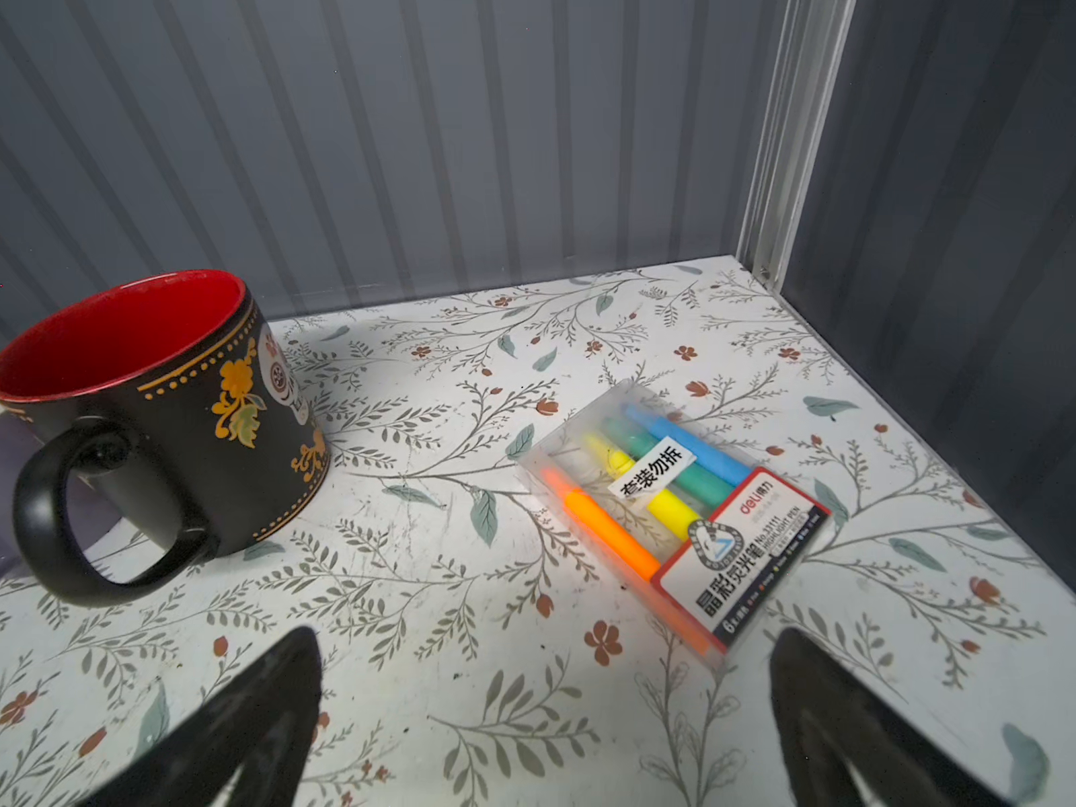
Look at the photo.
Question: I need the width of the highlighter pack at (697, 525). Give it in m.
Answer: Around 0.090 meters across.

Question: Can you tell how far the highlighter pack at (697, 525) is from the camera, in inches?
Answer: About 8.7 inches.

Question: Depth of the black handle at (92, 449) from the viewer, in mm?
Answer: About 181 millimeters.

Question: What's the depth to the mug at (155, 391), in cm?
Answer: 19.2 centimeters, roughly.

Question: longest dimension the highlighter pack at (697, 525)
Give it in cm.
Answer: It's 13.4 centimeters long.

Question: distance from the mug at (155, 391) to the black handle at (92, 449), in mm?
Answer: Around 29 millimeters.

